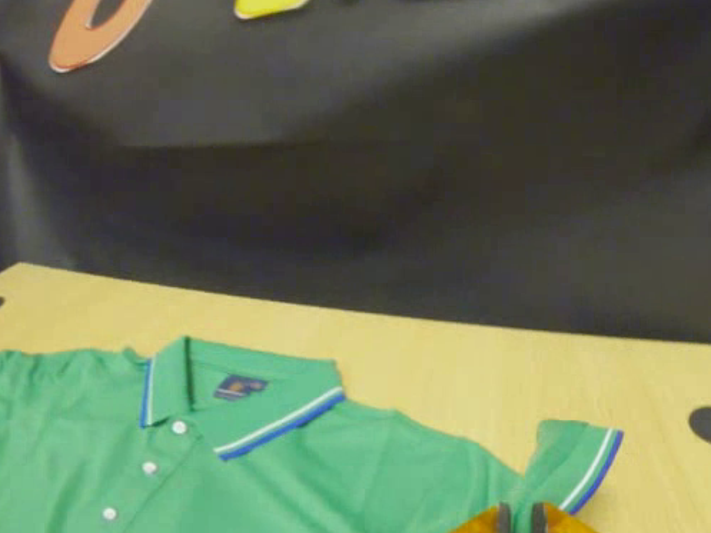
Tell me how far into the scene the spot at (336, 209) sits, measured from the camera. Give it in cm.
47.7 cm
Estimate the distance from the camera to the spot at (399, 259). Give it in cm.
47.2 cm
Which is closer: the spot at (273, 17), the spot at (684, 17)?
the spot at (684, 17)
